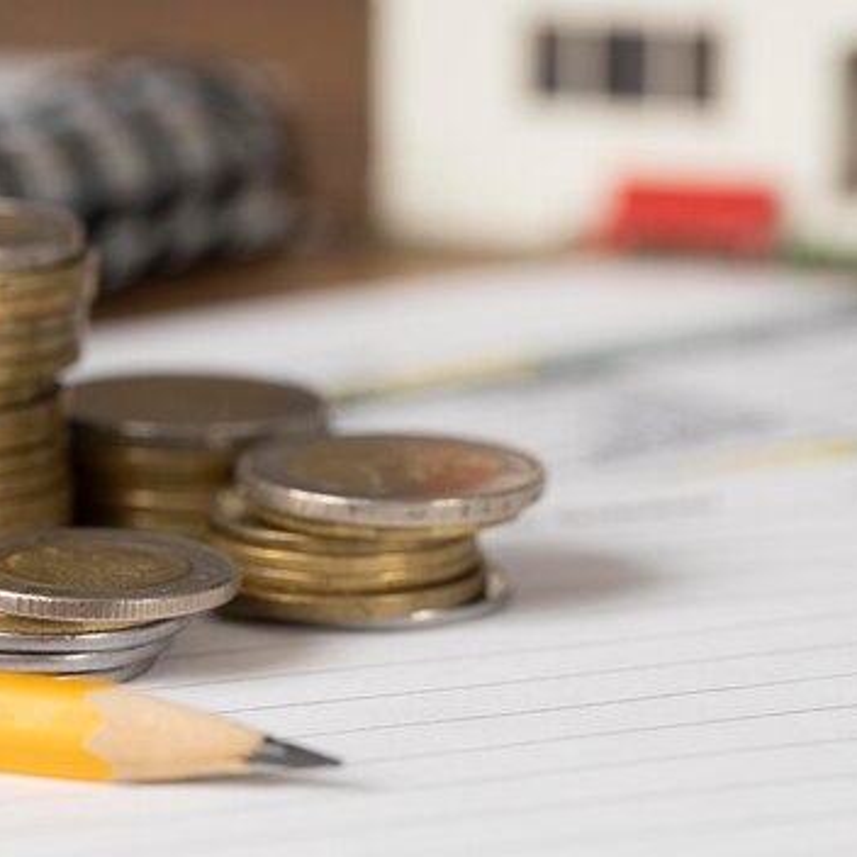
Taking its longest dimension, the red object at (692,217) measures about two centimetres.
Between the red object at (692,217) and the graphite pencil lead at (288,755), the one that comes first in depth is the graphite pencil lead.
